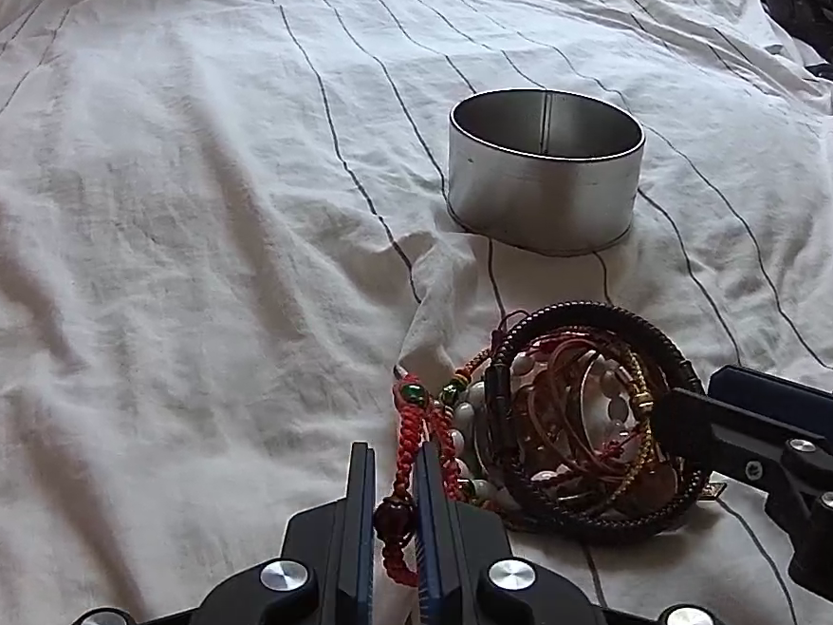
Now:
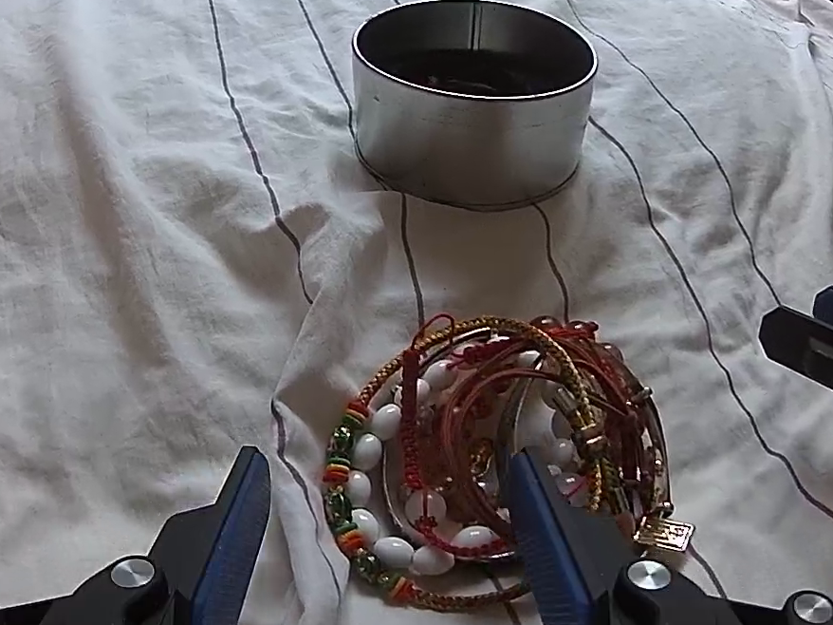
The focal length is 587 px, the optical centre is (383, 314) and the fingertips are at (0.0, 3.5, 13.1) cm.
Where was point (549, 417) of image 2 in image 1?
[605, 407]
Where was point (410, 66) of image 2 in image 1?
[494, 136]
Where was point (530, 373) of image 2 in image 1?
[596, 369]
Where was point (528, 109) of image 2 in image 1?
[591, 170]
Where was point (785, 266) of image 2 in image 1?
[805, 310]
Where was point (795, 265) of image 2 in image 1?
[815, 309]
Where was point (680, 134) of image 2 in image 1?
[715, 205]
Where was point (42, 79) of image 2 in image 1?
[183, 128]
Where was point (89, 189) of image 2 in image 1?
[235, 211]
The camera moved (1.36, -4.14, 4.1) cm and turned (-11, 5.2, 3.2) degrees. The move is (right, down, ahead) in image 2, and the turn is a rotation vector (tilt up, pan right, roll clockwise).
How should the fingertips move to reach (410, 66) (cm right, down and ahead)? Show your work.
Match in image 1: (494, 136)
Lens distortion: too large to triangulate
Depth ≈ 24.3 cm
Right of the camera ≈ 1.2 cm
Down from the camera ≈ -10.9 cm
Offset = (right, down, depth) − fingertips = (1.2, -10.9, 24.3) − (0.0, 3.5, 13.1) = (1.2, -14.4, 11.2) cm
Between the fingers? no
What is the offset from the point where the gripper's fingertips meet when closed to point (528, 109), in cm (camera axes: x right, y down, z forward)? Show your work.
Match in image 1: (591, 170)
Lens distortion: significant, but it mostly cancels in the depth
Without the rotation = (591, 170) rotated by (11, -5.2, -3.2) degrees = (533, 38)
Shift in y = 38 − 109 = -71 px
Pixels from centre = 38 − 314 = -276 px
Depth = (focal length × move down − pixels from centre × move ahead) / shift = (587 × (-4.14) − (-276) × 4.1) / (-71) = (-2430.18 − (-1131.6)) / (-71) = -1298.58 / (-71) = 18.3 cm
Right of the camera ≈ 4.8 cm
Down from the camera ≈ -6.8 cm
Offset = (right, down, depth) − fingertips = (4.8, -6.8, 18.3) − (0.0, 3.5, 13.1) = (4.8, -10.3, 5.2) cm
Between the fingers? no
